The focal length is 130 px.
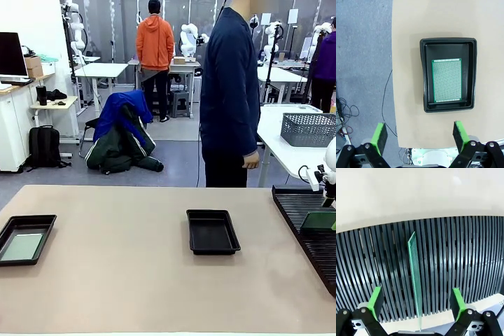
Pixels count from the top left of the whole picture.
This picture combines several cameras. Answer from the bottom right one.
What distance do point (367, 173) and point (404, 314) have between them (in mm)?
255

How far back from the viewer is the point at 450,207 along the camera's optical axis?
19.8 cm

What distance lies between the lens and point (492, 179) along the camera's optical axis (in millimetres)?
199

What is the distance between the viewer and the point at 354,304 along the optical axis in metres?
0.187

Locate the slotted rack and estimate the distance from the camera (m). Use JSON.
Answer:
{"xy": [345, 273], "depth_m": 0.170}

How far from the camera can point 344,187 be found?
15.5 cm

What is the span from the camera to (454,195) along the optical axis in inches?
7.66

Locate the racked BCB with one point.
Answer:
(415, 273)

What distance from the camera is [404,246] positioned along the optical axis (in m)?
0.179

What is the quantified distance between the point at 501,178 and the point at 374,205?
0.882 feet

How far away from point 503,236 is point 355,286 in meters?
0.293

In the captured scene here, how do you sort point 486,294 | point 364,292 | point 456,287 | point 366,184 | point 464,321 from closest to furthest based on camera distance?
1. point 464,321
2. point 366,184
3. point 364,292
4. point 456,287
5. point 486,294

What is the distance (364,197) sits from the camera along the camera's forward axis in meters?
0.167

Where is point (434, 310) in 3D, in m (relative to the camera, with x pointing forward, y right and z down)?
(0.227, 0.030, 0.114)

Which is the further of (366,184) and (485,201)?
(485,201)

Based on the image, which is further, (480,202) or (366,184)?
(480,202)

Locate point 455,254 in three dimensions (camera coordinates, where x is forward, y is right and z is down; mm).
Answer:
(204, 60, 3)

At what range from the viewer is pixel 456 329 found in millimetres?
73

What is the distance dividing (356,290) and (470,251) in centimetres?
20.6
